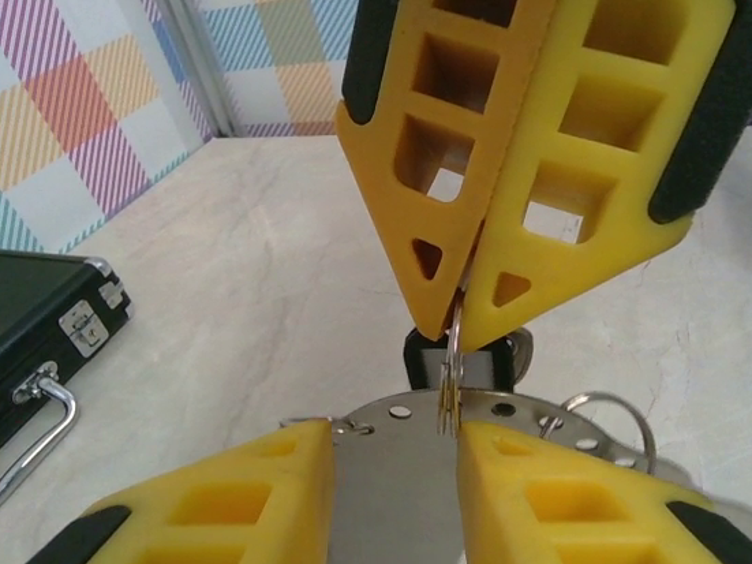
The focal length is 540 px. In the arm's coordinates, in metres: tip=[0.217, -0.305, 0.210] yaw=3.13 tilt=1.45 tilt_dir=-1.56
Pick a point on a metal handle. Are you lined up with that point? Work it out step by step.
Metal handle: pixel (40, 384)
Spot straight below the gripper: (394, 453)
Offset right in the image ≈ -0.286 m
Offset up in the image ≈ 0.209 m
Image right, in the arm's axes = (cos(yaw), sin(yaw)) = (cos(3.13), sin(3.13)) = (-1.000, 0.012)
Image up, in the arm's axes = (-sin(yaw), cos(yaw)) = (-0.012, -1.000)
Move = offset right × image right + offset up × image up = -0.286 × (-1.000, 0.012) + 0.209 × (-0.012, -1.000) = (0.283, -0.212) m
New position = tip + move = (0.217, -0.305) + (0.283, -0.212) = (0.500, -0.517) m
Length of the move = √(0.283² + (-0.212)²) = 0.354 m
Lined up (within 0.02 m)? 0.354 ≥ 0.02, so no
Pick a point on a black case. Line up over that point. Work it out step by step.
Black case: pixel (34, 309)
Spot straight below the gripper: (394, 453)
Offset right in the image ≈ -0.290 m
Offset up in the image ≈ 0.247 m
Image right, in the arm's axes = (cos(yaw), sin(yaw)) = (cos(3.13), sin(3.13)) = (-1.000, 0.012)
Image up, in the arm's axes = (-sin(yaw), cos(yaw)) = (-0.012, -1.000)
Move = offset right × image right + offset up × image up = -0.290 × (-1.000, 0.012) + 0.247 × (-0.012, -1.000) = (0.287, -0.250) m
New position = tip + move = (0.217, -0.305) + (0.287, -0.250) = (0.504, -0.555) m
Length of the move = √(0.287² + (-0.250)²) = 0.381 m
Lined up to begin with (within 0.02 m)? 0.381 ≥ 0.02, so no
